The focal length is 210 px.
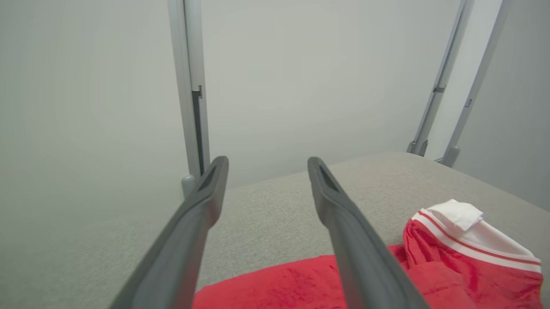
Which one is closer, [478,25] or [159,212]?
[159,212]

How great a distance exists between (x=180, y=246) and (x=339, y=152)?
87.0 cm

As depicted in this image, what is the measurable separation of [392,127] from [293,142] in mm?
533

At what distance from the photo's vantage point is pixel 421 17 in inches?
29.76

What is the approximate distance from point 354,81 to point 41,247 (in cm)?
85.7

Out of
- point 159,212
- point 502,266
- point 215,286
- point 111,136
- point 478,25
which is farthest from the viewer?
point 478,25

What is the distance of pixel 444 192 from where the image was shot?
39.2cm

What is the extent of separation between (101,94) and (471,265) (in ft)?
2.304

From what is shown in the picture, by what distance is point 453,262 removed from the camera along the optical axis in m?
0.237

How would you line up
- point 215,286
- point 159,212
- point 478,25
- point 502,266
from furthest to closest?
point 478,25 > point 159,212 > point 502,266 > point 215,286

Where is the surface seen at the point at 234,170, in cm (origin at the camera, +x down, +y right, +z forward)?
(7.2, -12.9, 69.2)

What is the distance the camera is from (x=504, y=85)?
0.880m

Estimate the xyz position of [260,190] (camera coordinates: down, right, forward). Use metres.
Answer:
(0.078, -0.025, 0.393)

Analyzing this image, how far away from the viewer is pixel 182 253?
0.060 meters

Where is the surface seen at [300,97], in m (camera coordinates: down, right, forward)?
(-0.167, 0.088, 0.683)

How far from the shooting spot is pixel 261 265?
0.238 metres

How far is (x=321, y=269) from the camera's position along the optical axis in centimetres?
20.3

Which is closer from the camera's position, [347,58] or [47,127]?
[47,127]

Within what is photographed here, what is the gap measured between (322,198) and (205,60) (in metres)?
0.534

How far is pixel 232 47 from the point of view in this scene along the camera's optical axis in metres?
0.534

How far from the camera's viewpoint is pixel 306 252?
0.838 feet

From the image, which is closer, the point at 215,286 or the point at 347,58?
the point at 215,286

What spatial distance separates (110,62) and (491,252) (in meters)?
0.715
